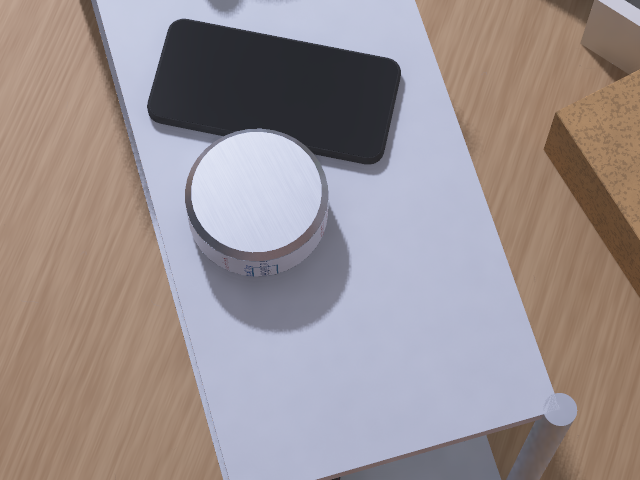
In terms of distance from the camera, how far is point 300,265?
99.4 centimetres

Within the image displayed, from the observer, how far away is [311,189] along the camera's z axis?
3.196 ft

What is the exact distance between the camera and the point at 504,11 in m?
1.367

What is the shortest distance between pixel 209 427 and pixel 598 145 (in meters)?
0.361

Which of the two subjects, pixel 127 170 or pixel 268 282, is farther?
pixel 127 170

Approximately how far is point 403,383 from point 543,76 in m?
0.455

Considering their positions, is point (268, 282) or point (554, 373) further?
point (554, 373)

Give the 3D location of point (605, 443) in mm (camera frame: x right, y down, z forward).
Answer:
(214, 152, 1236)

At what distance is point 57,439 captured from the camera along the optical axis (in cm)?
123.5

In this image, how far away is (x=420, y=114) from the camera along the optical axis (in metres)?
1.031

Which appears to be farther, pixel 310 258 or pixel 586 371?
pixel 586 371

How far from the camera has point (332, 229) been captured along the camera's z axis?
3.290 feet

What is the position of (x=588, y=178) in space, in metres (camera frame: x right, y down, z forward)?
(0.204, -0.047, 1.258)

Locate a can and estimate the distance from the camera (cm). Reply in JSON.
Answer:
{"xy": [257, 202], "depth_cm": 97.1}

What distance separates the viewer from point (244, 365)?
97.2 cm

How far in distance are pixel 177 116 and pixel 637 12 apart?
1.433ft

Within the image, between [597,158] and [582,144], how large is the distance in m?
0.016

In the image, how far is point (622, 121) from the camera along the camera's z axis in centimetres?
125.3
